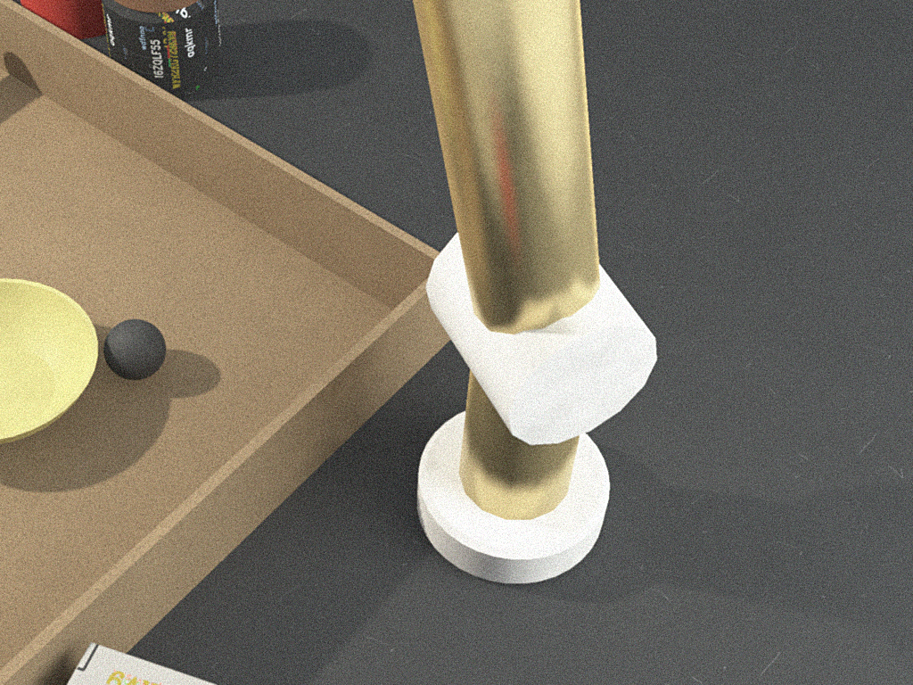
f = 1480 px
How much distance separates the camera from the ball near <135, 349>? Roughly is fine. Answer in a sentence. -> The scene depth at the ball near <135, 349> is 37in.
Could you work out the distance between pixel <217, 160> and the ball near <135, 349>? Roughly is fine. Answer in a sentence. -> A string stretched from pixel <217, 160> to the ball near <135, 349> would measure 7in.
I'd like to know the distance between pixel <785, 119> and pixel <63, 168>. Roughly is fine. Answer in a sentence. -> Pixel <63, 168> lies at a distance from pixel <785, 119> of about 22in.
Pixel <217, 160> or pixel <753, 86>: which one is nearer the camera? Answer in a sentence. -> Of pixel <217, 160> and pixel <753, 86>, the shallower in depth is pixel <217, 160>.
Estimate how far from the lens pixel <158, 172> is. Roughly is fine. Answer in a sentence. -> The estimated depth of pixel <158, 172> from the camera is 43in.
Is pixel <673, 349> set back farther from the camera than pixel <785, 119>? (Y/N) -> N
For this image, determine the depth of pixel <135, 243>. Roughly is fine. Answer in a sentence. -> The distance from the camera to pixel <135, 243> is 41in.
